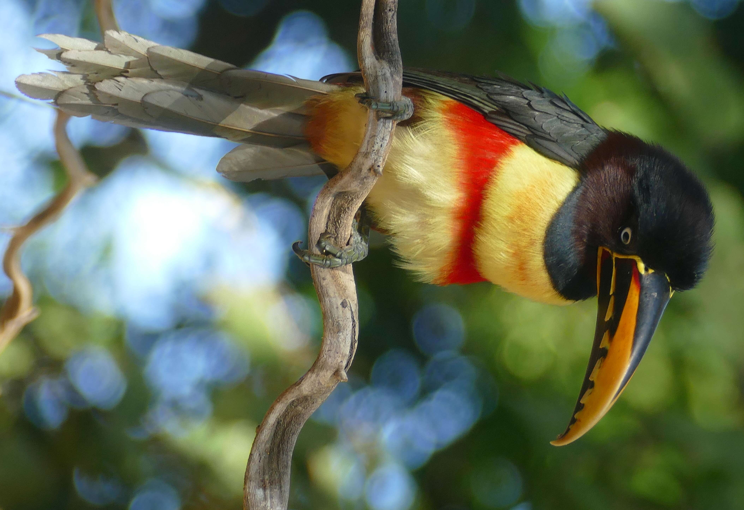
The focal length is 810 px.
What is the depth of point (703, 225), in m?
0.363
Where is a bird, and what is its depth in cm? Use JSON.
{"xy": [443, 181], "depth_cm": 36.6}
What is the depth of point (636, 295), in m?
0.358
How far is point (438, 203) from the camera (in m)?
0.367
